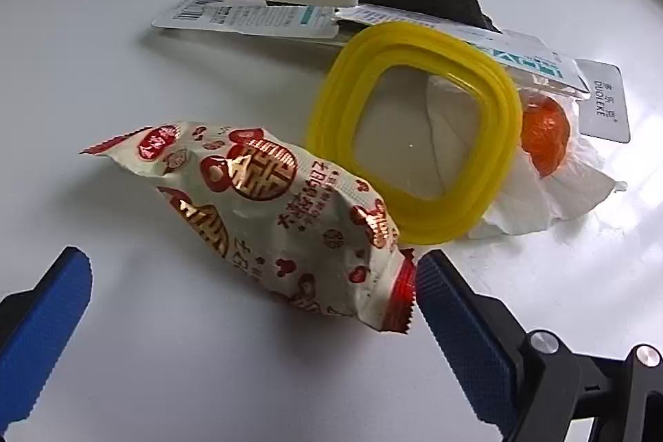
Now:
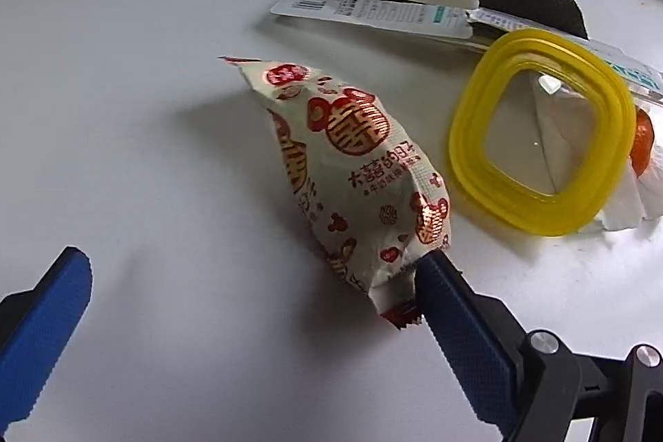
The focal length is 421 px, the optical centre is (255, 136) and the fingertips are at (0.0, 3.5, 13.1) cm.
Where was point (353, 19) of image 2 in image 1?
[226, 27]
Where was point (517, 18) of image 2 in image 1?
[403, 12]
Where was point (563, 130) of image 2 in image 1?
[455, 126]
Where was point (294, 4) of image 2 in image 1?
[175, 16]
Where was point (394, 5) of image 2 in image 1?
[270, 9]
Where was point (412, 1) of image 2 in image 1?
[292, 4]
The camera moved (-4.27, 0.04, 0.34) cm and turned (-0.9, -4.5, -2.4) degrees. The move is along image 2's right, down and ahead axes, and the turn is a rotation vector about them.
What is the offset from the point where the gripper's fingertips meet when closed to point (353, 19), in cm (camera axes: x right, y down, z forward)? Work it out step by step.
In image 1: (226, 27)
Lens distortion: small
With the camera's turn undone = (226, 27) rotated by (0.9, 4.5, 2.4) degrees = (264, 20)
Parallax in x = 264 - 353 = -89 px
Pixels from centre = 264 - 255 = 9 px
Depth = (focal length × move right - pixels from centre × move ahead) / parallax = (421 × (-4.27) - 9 × 0.34) / (-89) = (-1797.67 - 3.06) / (-89) = -1800.73 / (-89) = 20.2 cm
Right of the camera ≈ 5.0 cm
Down from the camera ≈ -5.9 cm
Offset = (right, down, depth) - fingertips = (5.0, -5.9, 20.2) - (0.0, 3.5, 13.1) = (5.0, -9.4, 7.1) cm
Is that point where the fingertips would close? no
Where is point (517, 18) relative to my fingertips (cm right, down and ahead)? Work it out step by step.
In image 1: (403, 12)
Lens distortion: too large to triangulate
Depth by eye ≈ 17.5 cm
Right of the camera ≈ 13.1 cm
Down from the camera ≈ -5.9 cm
Offset = (right, down, depth) - fingertips = (13.1, -5.9, 17.5) - (0.0, 3.5, 13.1) = (13.1, -9.4, 4.4) cm
Is that point where the fingertips would close? no
